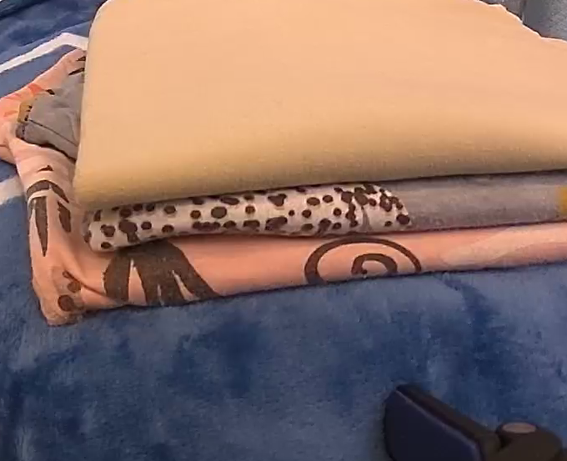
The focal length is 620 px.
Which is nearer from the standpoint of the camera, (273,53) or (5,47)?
(273,53)

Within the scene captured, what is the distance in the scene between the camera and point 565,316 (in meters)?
0.17

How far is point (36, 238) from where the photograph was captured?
0.589ft

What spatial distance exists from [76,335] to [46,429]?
0.096 feet

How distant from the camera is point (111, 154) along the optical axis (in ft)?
0.56

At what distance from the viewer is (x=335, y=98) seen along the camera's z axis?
19.1 cm

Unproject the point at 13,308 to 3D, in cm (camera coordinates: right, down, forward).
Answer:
(-7.7, 2.3, 16.6)

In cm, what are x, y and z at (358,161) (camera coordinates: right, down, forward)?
(2.2, -2.0, 17.9)

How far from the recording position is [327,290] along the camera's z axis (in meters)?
0.17

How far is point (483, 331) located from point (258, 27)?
14.5 centimetres

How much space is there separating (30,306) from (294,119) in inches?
3.71

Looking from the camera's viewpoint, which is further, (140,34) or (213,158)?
(140,34)

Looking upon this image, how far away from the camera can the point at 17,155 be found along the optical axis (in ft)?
0.70

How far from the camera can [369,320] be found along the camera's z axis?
0.17 meters

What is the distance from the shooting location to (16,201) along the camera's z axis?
20.2 cm

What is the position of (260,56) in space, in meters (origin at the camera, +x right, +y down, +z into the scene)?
(-0.007, -0.062, 0.216)

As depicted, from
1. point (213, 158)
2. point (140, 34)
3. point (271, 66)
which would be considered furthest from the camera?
point (140, 34)

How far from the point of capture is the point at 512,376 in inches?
6.23

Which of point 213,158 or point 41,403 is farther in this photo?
point 213,158

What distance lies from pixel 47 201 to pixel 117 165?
3.8 cm

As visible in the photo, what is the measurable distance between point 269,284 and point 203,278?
0.061ft

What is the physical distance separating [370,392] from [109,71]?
0.14 meters

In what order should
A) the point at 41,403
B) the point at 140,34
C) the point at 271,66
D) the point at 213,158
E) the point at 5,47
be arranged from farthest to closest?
the point at 5,47 > the point at 140,34 > the point at 271,66 > the point at 213,158 > the point at 41,403
